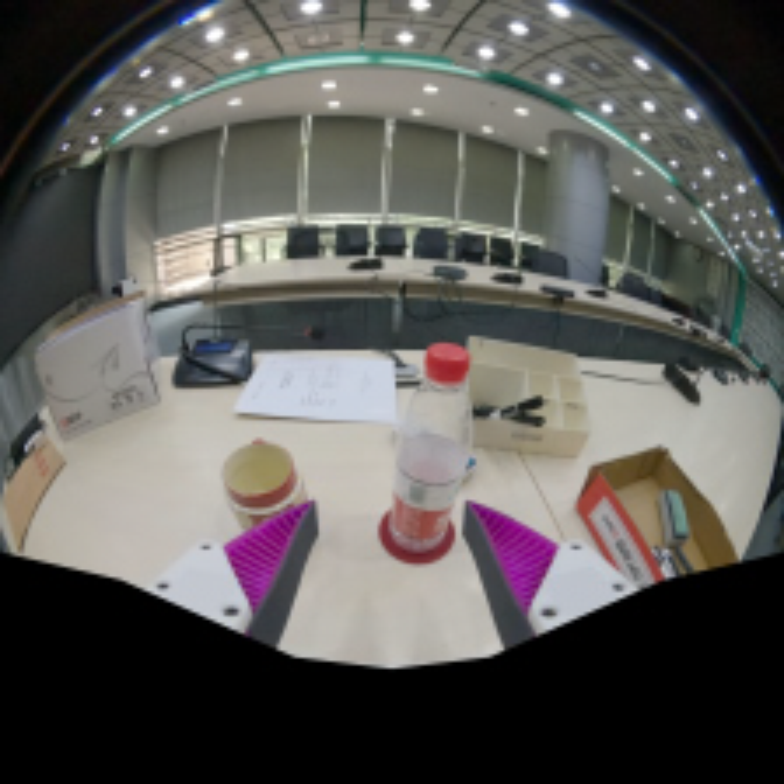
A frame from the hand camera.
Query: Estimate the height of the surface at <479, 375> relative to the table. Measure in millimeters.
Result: approx. 82 mm
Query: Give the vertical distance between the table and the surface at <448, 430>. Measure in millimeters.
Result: approx. 183 mm
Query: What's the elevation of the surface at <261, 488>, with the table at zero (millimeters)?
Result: approx. 93 mm
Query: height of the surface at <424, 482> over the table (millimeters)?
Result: approx. 133 mm
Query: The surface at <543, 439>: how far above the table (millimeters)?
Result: approx. 31 mm
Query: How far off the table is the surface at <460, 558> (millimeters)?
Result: approx. 0 mm
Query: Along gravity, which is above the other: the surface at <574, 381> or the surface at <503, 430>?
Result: the surface at <574, 381>
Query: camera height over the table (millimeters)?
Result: approx. 317 mm
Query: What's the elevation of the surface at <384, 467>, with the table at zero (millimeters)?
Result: approx. 0 mm
